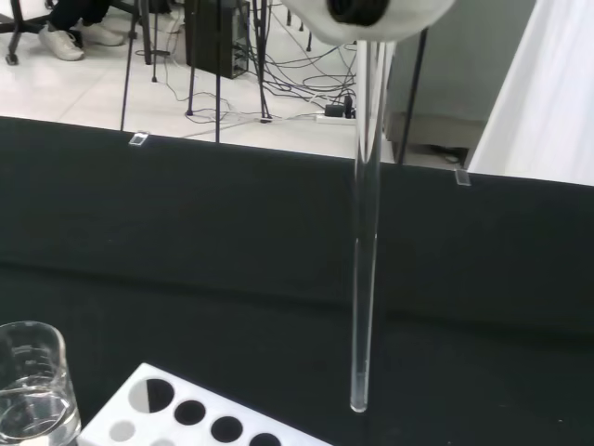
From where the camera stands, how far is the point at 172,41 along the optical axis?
3246 millimetres

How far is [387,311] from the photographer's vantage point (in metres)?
0.614

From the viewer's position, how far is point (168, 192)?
0.761m

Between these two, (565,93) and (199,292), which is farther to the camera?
(565,93)

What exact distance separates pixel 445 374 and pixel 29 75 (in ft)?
9.319

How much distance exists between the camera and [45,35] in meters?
3.015

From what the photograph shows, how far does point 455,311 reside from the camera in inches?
24.63

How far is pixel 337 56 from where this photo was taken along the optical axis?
11.359ft

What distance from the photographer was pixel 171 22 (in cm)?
334.2

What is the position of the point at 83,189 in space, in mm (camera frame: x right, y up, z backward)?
(-284, 46, -748)

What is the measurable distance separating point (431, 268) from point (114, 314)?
0.364 m

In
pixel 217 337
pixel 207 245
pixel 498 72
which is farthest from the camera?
pixel 498 72

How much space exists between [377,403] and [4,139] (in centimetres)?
65.6

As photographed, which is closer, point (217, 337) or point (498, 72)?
point (217, 337)

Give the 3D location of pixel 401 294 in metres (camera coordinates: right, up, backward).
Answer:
(0.115, -0.079, -0.640)

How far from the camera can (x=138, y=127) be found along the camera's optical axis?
248.1 centimetres

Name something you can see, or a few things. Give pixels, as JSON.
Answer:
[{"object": "clear glass rod", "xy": [365, 260]}]

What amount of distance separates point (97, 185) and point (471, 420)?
540 millimetres
